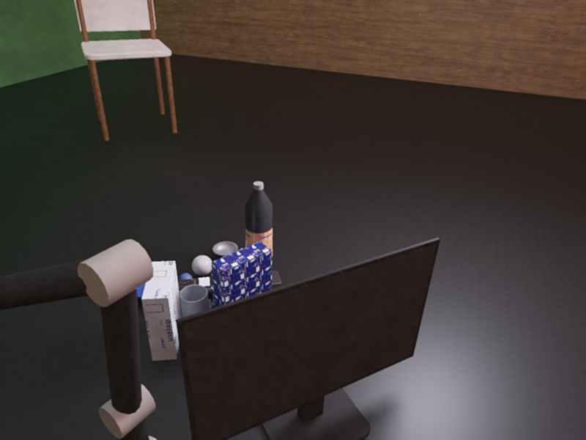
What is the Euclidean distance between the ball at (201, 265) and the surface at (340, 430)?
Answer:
68.2 centimetres
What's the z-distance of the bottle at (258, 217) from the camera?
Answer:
141.6 centimetres
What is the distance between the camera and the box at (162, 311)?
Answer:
110.4 centimetres
